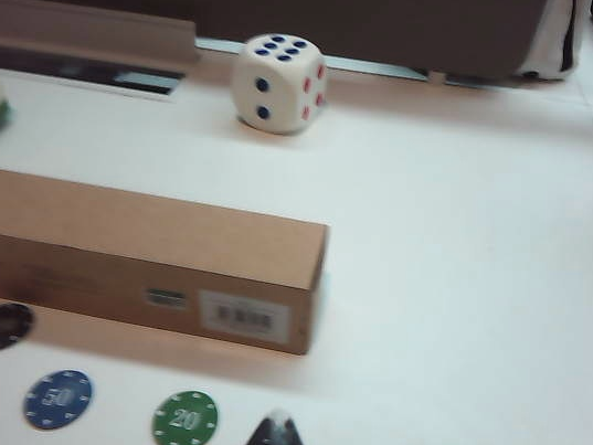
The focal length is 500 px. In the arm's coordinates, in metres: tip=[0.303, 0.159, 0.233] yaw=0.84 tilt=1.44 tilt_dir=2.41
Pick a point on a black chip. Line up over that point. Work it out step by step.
Black chip: pixel (1, 326)
Where the gripper would land: below the image
Offset right in the image ≈ -0.207 m
Offset up in the image ≈ 0.168 m
Image right, in the arm's axes = (cos(yaw), sin(yaw)) = (cos(0.84), sin(0.84)) = (0.667, 0.745)
Image up, in the arm's axes = (-sin(yaw), cos(yaw)) = (-0.745, 0.667)
Move = offset right · image right + offset up · image up = -0.207 · (0.667, 0.745) + 0.168 · (-0.745, 0.667) = (-0.263, -0.042) m
Goal = tip + move = (0.303, 0.159) + (-0.263, -0.042) = (0.040, 0.117) m
Length of the move = √((-0.263)² + (-0.042)²) = 0.266 m
Lined up to begin with (within 0.02 m)? 0.266 ≥ 0.02, so no
